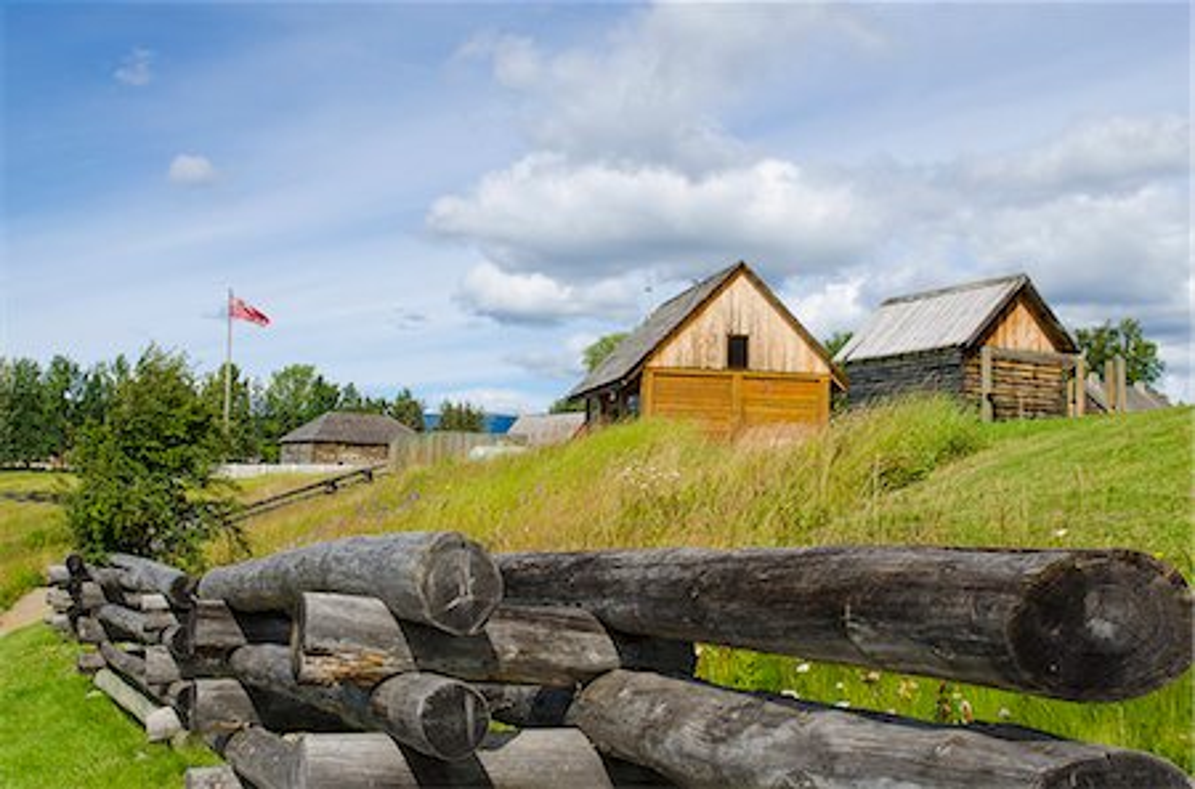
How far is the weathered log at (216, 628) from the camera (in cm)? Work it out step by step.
Endpoints: (187, 639), (247, 639)
Real size ~ 28.4 cm
Size in the image = 247 - 187 = 60 px
Focal length ~ 1230 px
Depth = focal length * real size / size in the image = 1230 * 28.4 / 60 = 582.2 cm
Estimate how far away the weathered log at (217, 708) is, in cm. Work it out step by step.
Endpoints: (175, 706), (254, 706)
Real size ~ 38.3 cm
Size in the image = 254 - 175 = 79 px
Depth = focal length * real size / size in the image = 1230 * 38.3 / 79 = 596.3 cm
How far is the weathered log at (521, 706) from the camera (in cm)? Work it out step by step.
Endpoints: (477, 688), (576, 691)
Real size ~ 35.1 cm
Size in the image = sqrt((576 - 477)**2 + (691 - 688)**2) = 99 px
Depth = focal length * real size / size in the image = 1230 * 35.1 / 99 = 436.1 cm
